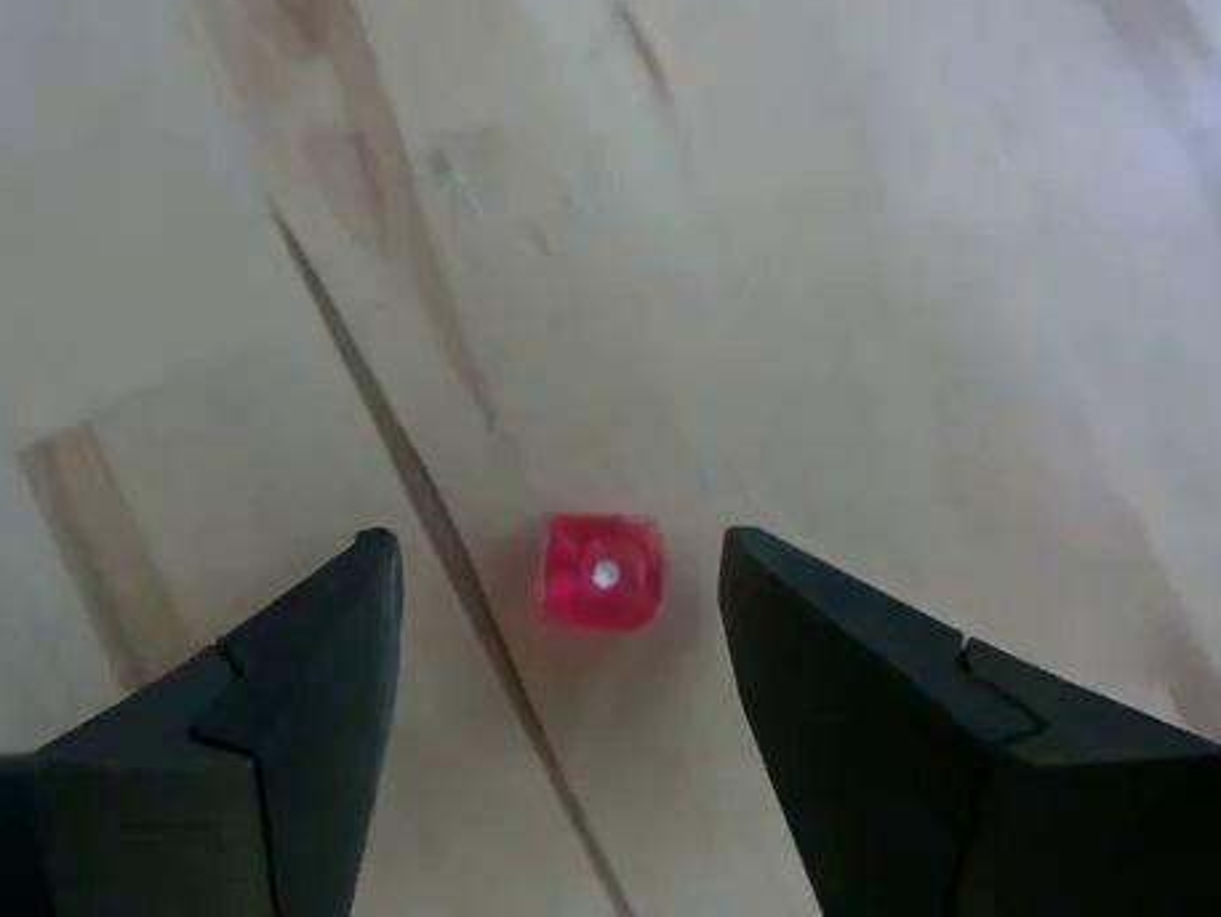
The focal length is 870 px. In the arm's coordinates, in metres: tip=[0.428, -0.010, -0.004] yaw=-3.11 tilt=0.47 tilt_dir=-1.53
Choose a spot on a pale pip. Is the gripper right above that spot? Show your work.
Pale pip: pixel (601, 577)
Where the gripper would land: (584, 579)
Error right in the image ≈ 0.002 m
Error up in the image ≈ 0.000 m
Image right, in the arm's axes = (cos(yaw), sin(yaw)) = (cos(-3.11), sin(-3.11)) = (-1.000, -0.032)
Image up, in the arm's axes = (-sin(yaw), cos(yaw)) = (0.032, -1.000)
Move = error right × image right + error up × image up = 0.002 × (-1.000, -0.032) + 0.000 × (0.032, -1.000) = (-0.002, 0.000) m
Goal = tip + move = (0.428, -0.010) + (-0.002, 0.000) = (0.426, -0.010) m
Length of the move = √((-0.002)² + 0.000²) = 0.002 m
Lined up (within 0.02 m)? 0.002 < 0.02, so yes
